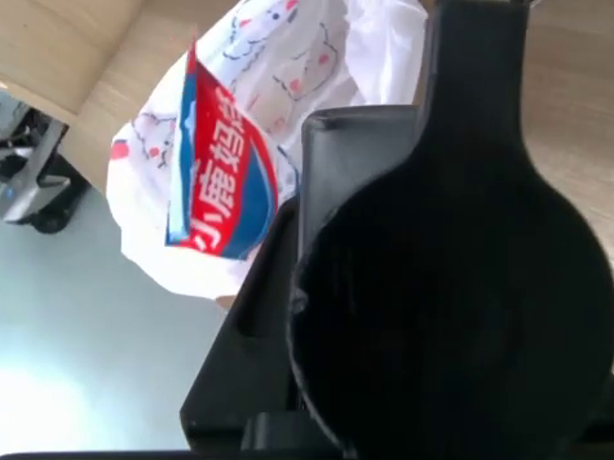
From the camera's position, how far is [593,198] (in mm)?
277

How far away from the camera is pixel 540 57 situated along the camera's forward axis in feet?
1.091

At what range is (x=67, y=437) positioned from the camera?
1521 millimetres

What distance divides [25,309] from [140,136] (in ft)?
6.224

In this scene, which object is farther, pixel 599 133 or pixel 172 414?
pixel 172 414

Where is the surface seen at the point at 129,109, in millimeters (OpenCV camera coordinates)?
(-258, -178, 641)

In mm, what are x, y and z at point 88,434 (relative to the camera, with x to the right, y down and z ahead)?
(-730, 689, 1475)

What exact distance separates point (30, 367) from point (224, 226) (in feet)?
6.048

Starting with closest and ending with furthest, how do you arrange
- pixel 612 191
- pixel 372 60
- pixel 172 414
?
pixel 612 191 → pixel 372 60 → pixel 172 414

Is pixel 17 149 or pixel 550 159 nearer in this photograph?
pixel 550 159

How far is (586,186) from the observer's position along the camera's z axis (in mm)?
283

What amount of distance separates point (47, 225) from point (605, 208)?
2127mm

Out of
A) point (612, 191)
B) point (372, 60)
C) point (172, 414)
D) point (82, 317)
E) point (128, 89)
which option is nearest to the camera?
point (612, 191)

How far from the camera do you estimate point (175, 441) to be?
1296 mm

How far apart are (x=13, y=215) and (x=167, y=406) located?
1079 mm

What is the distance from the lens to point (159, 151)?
1.372ft

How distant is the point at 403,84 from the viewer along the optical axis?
0.314m

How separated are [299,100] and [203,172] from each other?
6.93 inches

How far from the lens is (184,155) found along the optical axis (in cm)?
30.1

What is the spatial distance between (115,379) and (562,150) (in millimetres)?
1580

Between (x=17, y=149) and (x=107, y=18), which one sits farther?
(x=17, y=149)

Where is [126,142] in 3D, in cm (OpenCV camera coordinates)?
(-16.3, -7.9, 39.7)

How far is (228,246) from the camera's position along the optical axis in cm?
34.1
